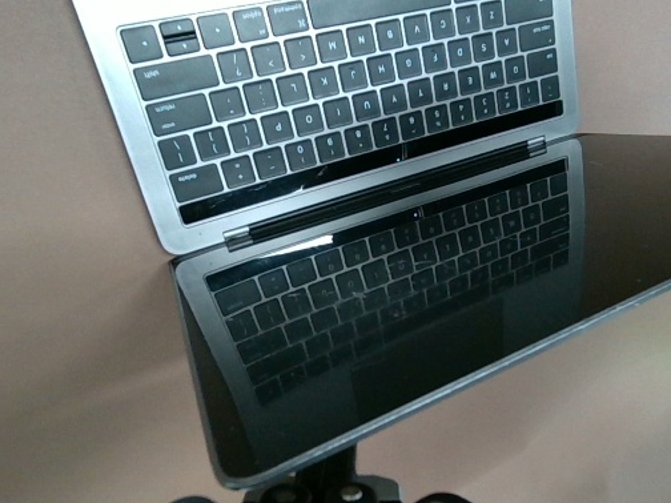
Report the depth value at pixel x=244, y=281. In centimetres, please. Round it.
23 centimetres
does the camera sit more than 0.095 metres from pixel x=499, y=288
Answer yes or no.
yes
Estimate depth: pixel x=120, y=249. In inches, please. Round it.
11 inches
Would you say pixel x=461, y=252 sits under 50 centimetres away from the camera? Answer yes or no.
yes
